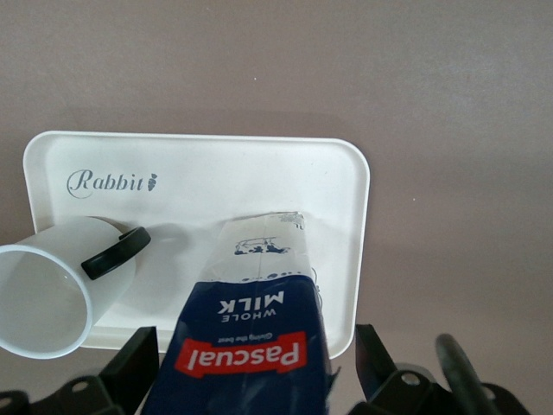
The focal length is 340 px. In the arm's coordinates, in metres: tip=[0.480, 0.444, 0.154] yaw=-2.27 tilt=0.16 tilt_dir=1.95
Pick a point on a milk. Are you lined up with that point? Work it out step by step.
Milk: pixel (251, 333)
Where the gripper would land: (278, 230)
Offset right in the image ≈ 0.002 m
Offset up in the image ≈ 0.019 m, after correcting for the viewing angle (in raw pixels, the point is below the landing spot)
Image right, in the arm's axes = (cos(yaw), sin(yaw)) = (cos(-2.27), sin(-2.27)) = (-0.644, -0.765)
Image up, in the arm's axes = (-sin(yaw), cos(yaw)) = (0.765, -0.644)
Move = offset right × image right + offset up × image up = 0.002 × (-0.644, -0.765) + 0.019 × (0.765, -0.644) = (0.013, -0.014) m
Target = tip + move = (0.480, 0.444) + (0.013, -0.014) = (0.493, 0.430) m
Distance to move = √(0.013² + (-0.014)²) = 0.019 m
Lined up (within 0.02 m)? 0.019 < 0.02, so yes
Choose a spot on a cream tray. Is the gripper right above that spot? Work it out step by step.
Cream tray: pixel (216, 173)
Where the gripper would land: (278, 230)
Offset right in the image ≈ -0.054 m
Offset up in the image ≈ 0.054 m
Image right, in the arm's axes = (cos(yaw), sin(yaw)) = (cos(-2.27), sin(-2.27)) = (-0.644, -0.765)
Image up, in the arm's axes = (-sin(yaw), cos(yaw)) = (0.765, -0.644)
Move = offset right × image right + offset up × image up = -0.054 × (-0.644, -0.765) + 0.054 × (0.765, -0.644) = (0.076, 0.007) m
Target = tip + move = (0.480, 0.444) + (0.076, 0.007) = (0.556, 0.451) m
Distance to move = √(0.076² + 0.007²) = 0.076 m
Lined up (within 0.02 m)? 0.076 ≥ 0.02, so no
